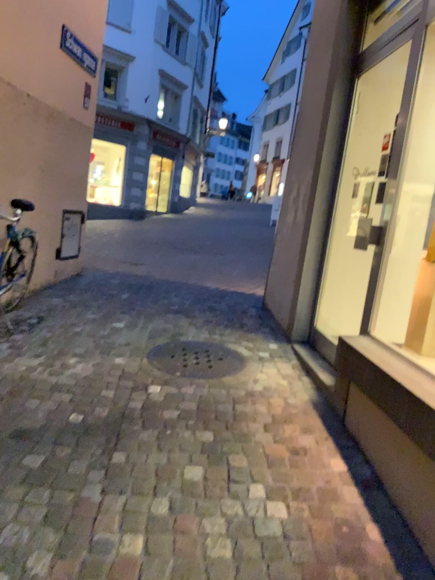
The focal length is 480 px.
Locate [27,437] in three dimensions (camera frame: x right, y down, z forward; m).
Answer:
(-0.90, 0.73, 2.30)

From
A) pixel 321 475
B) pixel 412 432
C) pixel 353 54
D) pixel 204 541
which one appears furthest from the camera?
pixel 353 54

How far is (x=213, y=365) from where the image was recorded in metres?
3.45

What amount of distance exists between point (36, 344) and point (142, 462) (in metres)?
1.56

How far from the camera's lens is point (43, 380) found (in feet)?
9.51

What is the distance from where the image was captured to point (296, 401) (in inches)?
118

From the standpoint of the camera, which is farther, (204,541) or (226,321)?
(226,321)

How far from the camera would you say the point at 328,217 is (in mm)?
3838

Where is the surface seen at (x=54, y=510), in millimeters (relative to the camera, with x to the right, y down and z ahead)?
(-621, 866, 1854)

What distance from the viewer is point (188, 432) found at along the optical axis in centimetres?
251

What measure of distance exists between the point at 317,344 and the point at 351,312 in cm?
42

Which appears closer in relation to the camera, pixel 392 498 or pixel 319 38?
pixel 392 498

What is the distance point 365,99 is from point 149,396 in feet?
9.19

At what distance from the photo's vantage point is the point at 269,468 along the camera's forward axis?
2.23 m

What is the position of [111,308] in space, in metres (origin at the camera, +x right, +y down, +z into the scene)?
(-0.98, 0.23, 4.48)

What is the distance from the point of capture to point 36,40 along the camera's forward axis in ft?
13.2

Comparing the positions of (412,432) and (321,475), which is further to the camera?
(321,475)

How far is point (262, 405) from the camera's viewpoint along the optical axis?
2.89 metres

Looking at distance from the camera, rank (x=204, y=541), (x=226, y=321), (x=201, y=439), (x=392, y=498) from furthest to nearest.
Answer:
(x=226, y=321), (x=201, y=439), (x=392, y=498), (x=204, y=541)

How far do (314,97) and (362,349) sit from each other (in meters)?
2.26

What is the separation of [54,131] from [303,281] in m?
2.78

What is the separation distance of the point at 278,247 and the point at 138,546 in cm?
332

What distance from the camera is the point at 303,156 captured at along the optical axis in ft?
13.8
